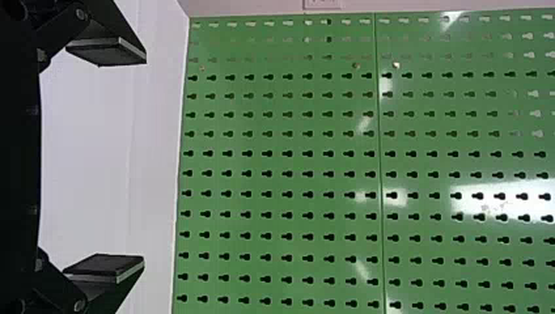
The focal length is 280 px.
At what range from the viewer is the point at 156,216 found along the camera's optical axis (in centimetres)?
61.6

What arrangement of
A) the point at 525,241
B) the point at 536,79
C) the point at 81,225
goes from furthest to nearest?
the point at 536,79 → the point at 525,241 → the point at 81,225

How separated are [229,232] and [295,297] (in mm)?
219

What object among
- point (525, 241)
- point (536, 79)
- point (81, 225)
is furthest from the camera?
point (536, 79)

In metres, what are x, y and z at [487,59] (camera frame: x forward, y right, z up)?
(0.724, 0.545, 0.257)

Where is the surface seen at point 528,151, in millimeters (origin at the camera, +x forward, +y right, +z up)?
(683, 613, 19)

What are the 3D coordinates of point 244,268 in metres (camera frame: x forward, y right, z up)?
(0.678, -0.078, -0.265)

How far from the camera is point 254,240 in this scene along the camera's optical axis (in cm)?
68.7

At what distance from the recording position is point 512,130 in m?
0.693

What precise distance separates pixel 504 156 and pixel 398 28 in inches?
16.54

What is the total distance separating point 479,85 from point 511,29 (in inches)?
7.20

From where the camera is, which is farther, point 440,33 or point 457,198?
point 440,33

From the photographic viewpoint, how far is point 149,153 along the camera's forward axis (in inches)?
23.16

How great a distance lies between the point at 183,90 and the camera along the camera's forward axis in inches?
29.81

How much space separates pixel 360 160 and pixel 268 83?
0.311 m

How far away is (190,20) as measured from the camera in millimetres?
793

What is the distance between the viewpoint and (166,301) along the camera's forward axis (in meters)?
0.657

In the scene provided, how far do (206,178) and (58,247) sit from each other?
1.209 feet

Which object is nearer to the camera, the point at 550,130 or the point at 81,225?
the point at 81,225

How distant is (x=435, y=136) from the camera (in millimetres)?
703

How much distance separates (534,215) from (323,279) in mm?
520

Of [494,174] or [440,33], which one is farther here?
[440,33]

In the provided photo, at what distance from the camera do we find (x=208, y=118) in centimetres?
74.3
